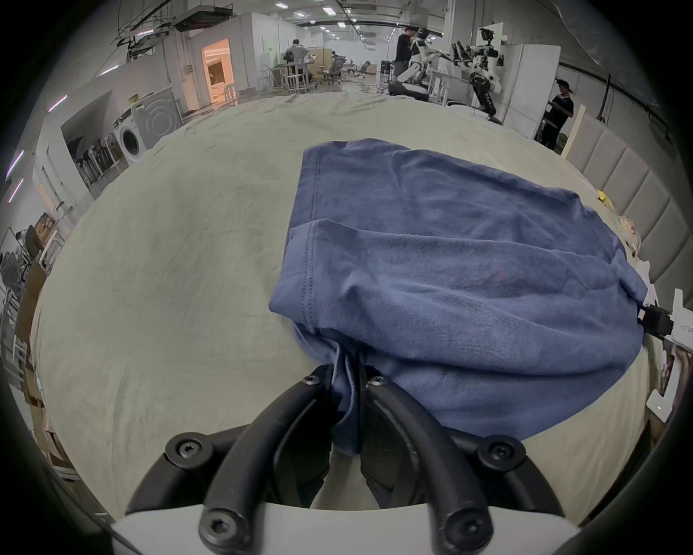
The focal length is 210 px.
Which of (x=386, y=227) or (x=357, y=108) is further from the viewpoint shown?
(x=357, y=108)

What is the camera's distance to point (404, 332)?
93 millimetres

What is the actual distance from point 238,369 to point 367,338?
0.231 feet

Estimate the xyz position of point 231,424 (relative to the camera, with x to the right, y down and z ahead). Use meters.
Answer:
(-0.059, 0.075, 0.077)

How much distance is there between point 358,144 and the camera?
19.1cm

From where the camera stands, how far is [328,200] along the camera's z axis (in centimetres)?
15.3

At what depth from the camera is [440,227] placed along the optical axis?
142 mm

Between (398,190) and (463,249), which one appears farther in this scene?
(398,190)

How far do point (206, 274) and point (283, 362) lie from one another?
0.086 meters

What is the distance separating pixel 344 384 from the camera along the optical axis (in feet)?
0.288

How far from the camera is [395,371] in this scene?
0.313ft

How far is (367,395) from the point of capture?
75 mm

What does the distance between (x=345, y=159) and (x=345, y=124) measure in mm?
182

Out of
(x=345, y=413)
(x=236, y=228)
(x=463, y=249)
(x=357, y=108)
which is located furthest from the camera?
(x=357, y=108)

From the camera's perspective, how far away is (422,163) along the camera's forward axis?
0.592 feet

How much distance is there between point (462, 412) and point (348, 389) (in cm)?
6.0

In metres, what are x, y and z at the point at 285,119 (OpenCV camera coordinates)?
(-0.123, -0.319, 0.321)

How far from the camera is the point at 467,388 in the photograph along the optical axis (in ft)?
0.267

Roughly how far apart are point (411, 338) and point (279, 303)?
0.069 metres

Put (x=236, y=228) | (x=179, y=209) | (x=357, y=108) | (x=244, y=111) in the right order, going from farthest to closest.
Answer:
1. (x=244, y=111)
2. (x=357, y=108)
3. (x=179, y=209)
4. (x=236, y=228)

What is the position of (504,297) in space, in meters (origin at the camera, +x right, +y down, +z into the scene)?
(0.102, 0.012, 0.108)

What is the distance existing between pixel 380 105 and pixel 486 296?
0.563m

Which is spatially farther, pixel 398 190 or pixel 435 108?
pixel 435 108
